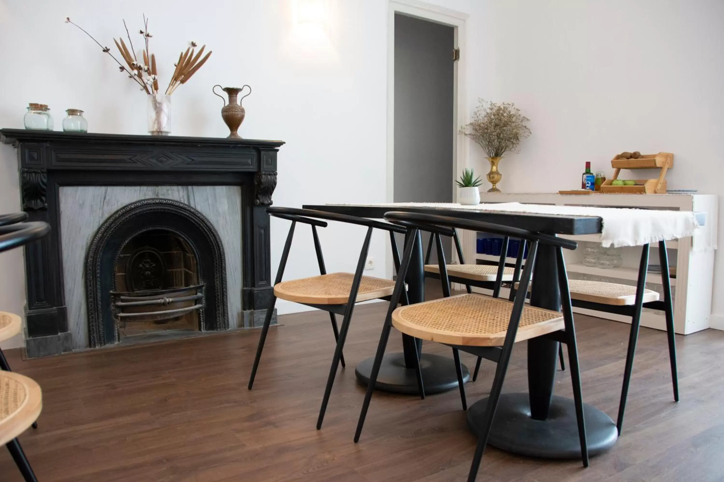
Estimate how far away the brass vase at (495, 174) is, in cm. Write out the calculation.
Endpoints: (494, 156), (494, 192)
Real size ≈ 29.1 cm
Apparent size = 192 − 156 = 36 px
Focal length ≈ 560 px
Depth = focal length × real size ÷ apparent size = 560 × 29.1 ÷ 36 = 452.7 cm
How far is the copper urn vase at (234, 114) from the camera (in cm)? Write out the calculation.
Endpoints: (231, 87), (231, 138)
Real size ≈ 29.6 cm
Apparent size = 138 − 87 = 51 px
Depth = focal length × real size ÷ apparent size = 560 × 29.6 ÷ 51 = 325.0 cm
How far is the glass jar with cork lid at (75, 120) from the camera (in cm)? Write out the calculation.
Endpoints: (62, 122), (87, 122)
Real size ≈ 12.5 cm
Apparent size = 87 − 62 = 25 px
Depth = focal length × real size ÷ apparent size = 560 × 12.5 ÷ 25 = 280.0 cm
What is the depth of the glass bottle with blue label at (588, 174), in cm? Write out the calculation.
Endpoints: (588, 161), (588, 190)
Real size ≈ 19.7 cm
Apparent size = 190 − 161 = 29 px
Depth = focal length × real size ÷ apparent size = 560 × 19.7 ÷ 29 = 380.4 cm
